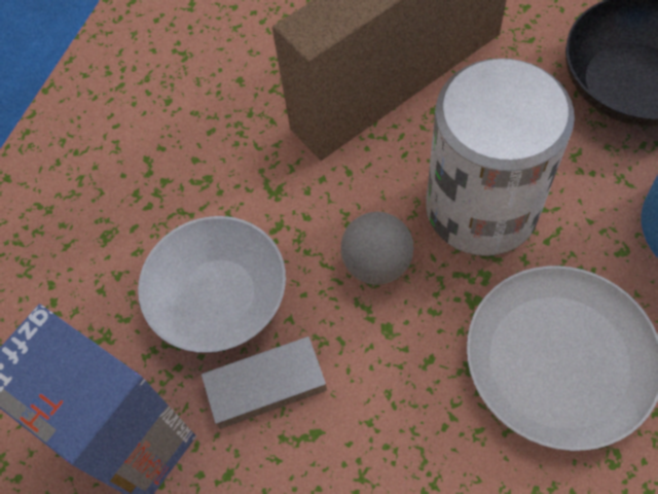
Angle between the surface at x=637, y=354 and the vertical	60 deg
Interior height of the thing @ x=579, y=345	14 millimeters
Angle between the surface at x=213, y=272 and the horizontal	0 deg
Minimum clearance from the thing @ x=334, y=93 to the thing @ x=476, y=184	61 millimeters
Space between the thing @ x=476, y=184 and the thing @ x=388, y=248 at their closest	21 millimeters
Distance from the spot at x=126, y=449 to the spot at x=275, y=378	105 millimeters
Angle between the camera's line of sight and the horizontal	63 deg
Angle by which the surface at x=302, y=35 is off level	0 deg
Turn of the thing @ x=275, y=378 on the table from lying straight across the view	19 deg
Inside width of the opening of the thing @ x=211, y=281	88 millimeters
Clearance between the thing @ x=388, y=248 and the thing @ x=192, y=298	36 millimeters
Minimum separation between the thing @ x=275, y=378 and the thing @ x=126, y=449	14 millimeters
